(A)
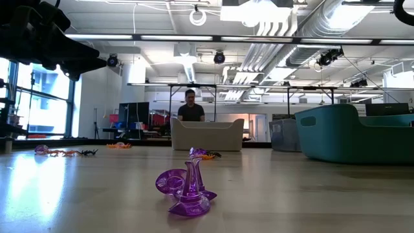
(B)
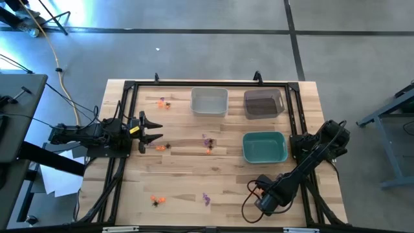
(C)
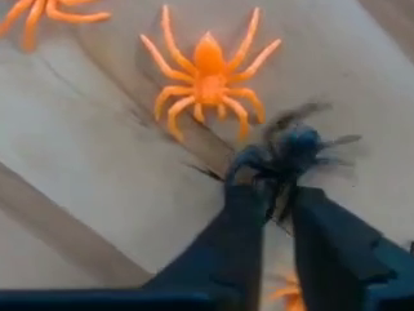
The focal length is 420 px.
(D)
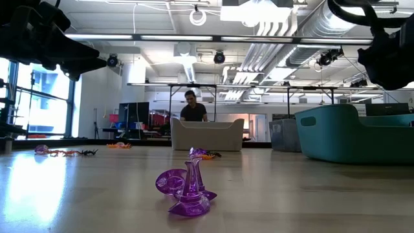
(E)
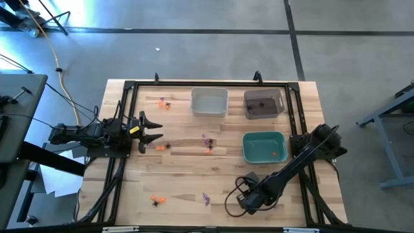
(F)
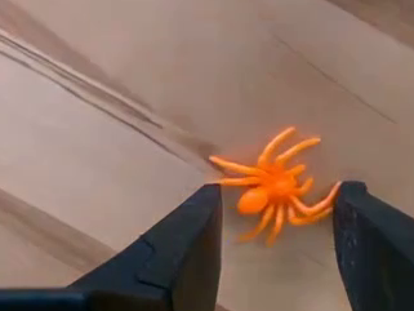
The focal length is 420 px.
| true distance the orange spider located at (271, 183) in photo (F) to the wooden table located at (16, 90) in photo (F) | 69 mm |
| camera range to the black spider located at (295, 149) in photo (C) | 103 mm |
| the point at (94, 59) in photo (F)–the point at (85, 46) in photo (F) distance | 4 mm |
